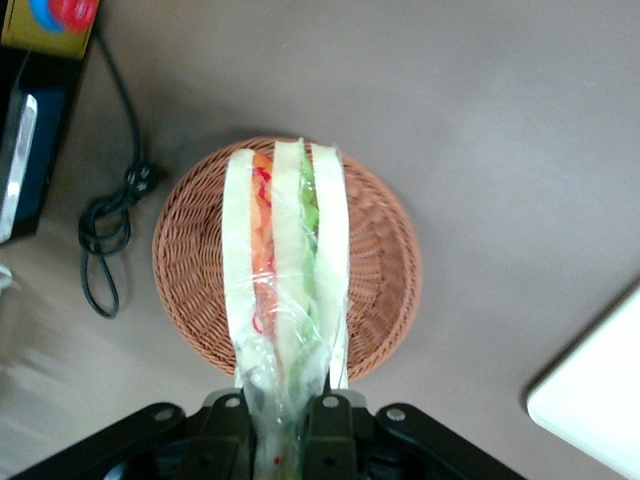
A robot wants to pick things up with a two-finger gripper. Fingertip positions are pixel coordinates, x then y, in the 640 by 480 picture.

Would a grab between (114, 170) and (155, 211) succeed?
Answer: Yes

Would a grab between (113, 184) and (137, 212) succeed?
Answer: Yes

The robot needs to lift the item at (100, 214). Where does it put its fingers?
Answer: [[106, 185], [144, 211]]

